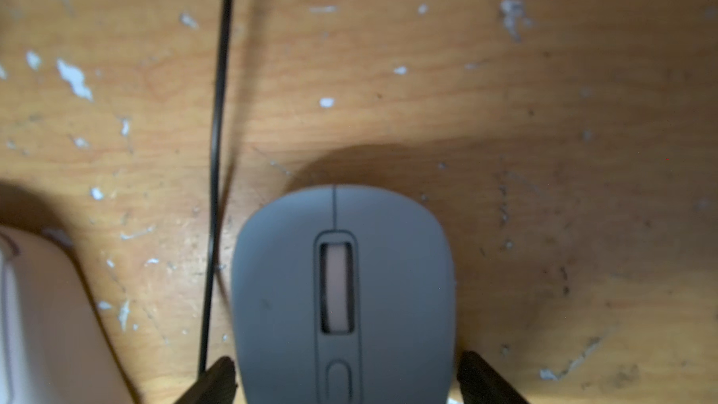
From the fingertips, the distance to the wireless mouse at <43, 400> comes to 0.096 metres.
